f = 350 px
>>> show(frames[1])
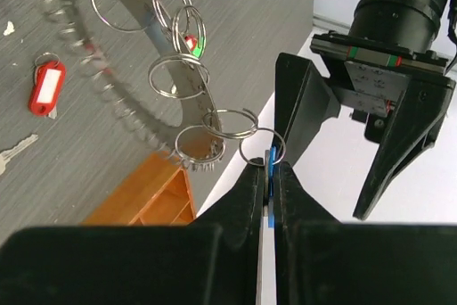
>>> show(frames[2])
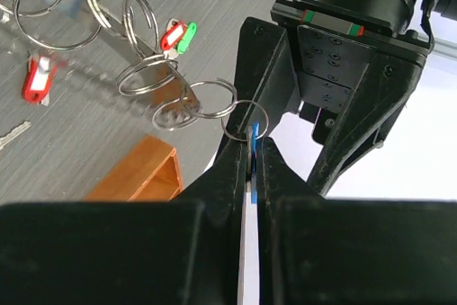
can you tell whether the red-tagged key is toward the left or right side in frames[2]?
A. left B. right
A.
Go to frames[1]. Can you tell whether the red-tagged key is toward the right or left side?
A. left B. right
A.
